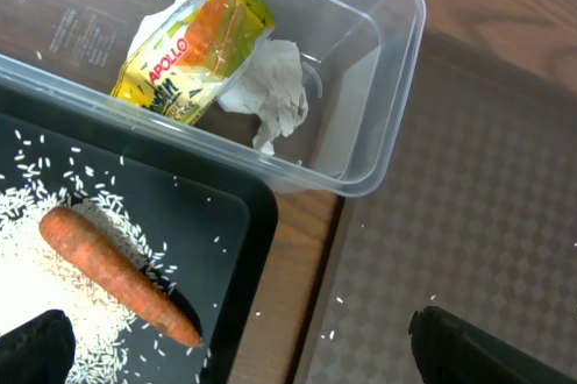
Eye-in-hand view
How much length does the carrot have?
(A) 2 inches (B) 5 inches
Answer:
B
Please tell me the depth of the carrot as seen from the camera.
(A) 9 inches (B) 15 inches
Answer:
A
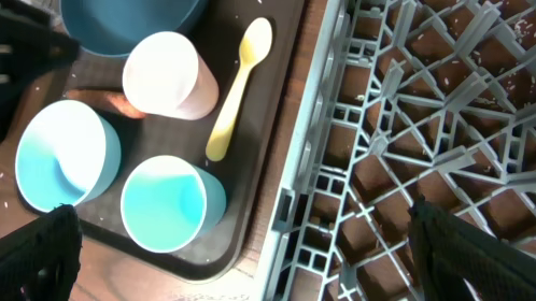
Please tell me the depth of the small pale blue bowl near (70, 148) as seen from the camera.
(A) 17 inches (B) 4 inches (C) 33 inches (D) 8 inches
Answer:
A
